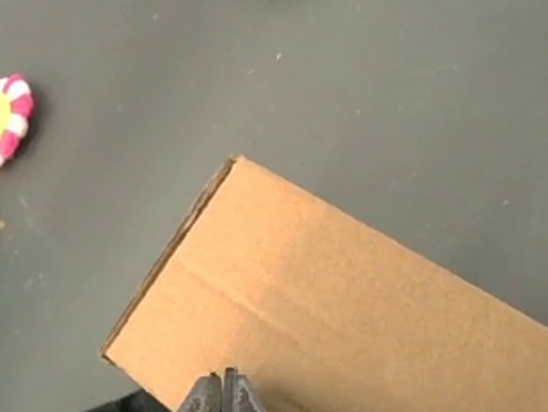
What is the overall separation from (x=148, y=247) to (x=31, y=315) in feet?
0.30

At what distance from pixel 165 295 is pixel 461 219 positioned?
0.22m

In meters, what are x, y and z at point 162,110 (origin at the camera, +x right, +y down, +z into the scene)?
(-0.071, -0.059, 0.445)

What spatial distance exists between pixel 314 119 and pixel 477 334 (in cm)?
26.5

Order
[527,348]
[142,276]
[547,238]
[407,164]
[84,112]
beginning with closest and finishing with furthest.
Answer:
[527,348] → [547,238] → [407,164] → [142,276] → [84,112]

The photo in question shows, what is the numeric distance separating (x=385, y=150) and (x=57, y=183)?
21.8 cm

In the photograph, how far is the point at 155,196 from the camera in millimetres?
422

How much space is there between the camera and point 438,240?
344mm

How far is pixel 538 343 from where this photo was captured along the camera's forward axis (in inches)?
5.59

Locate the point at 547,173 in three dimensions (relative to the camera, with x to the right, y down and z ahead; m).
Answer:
(0.128, -0.015, 0.337)

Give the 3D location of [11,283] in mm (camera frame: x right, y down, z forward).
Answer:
(-171, 50, 441)

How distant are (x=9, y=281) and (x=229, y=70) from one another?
0.20 m

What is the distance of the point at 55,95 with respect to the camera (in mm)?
490

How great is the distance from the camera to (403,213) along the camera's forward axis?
0.36 metres

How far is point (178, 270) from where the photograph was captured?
0.16m

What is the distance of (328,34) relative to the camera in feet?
1.37

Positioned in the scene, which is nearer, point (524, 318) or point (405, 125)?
point (524, 318)

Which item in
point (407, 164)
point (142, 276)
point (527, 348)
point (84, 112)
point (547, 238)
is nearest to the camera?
point (527, 348)

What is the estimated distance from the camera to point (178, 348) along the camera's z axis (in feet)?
0.51

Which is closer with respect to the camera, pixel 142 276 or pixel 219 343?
pixel 219 343

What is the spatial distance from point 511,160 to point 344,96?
0.10 metres

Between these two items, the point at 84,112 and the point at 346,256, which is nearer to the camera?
the point at 346,256

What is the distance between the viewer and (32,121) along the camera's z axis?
1.604ft
